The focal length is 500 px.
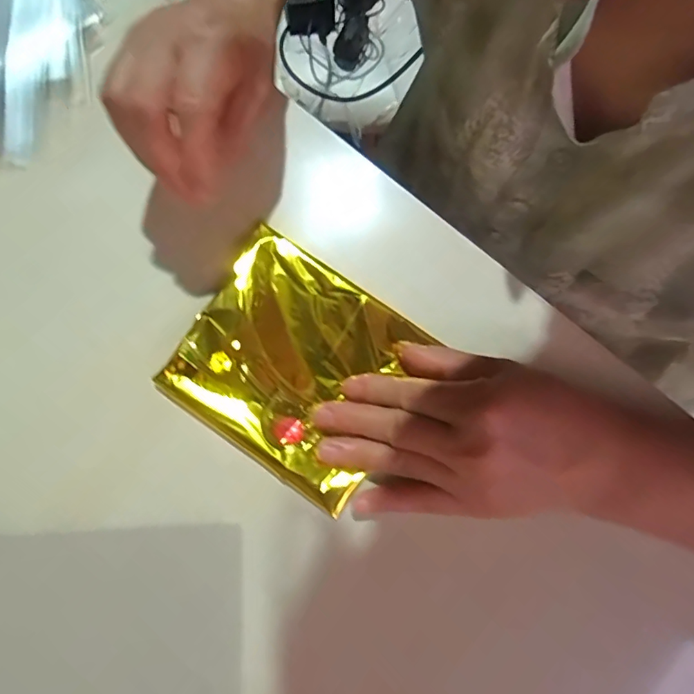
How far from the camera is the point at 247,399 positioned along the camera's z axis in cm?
28.5

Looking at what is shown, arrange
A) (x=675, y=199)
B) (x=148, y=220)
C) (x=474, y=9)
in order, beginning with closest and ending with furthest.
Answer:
(x=675, y=199), (x=474, y=9), (x=148, y=220)

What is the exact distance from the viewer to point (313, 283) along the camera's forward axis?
29.9 cm

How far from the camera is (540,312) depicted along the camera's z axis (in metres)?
0.301

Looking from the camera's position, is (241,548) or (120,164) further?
(120,164)

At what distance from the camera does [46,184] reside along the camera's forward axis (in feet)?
1.058

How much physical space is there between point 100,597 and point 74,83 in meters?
0.323

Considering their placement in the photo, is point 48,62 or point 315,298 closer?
point 315,298

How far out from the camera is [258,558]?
26.7 cm

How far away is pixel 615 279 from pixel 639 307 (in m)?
0.023

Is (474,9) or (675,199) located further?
(474,9)

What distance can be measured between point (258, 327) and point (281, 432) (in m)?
0.062

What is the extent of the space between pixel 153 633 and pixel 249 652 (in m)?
0.055

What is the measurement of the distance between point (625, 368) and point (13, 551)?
1.197 feet

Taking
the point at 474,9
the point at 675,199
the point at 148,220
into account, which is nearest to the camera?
the point at 675,199

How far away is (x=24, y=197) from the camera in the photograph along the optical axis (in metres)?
0.318

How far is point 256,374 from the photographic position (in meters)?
0.287

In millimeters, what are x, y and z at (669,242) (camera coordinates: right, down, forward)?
(156, -51, 241)

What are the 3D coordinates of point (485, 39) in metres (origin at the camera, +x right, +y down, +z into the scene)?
(0.072, -0.160, 0.259)

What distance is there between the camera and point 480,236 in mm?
362

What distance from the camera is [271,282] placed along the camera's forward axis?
0.973ft

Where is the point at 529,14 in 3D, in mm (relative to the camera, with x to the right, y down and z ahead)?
(87, -158, 237)

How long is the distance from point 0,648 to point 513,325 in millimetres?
336
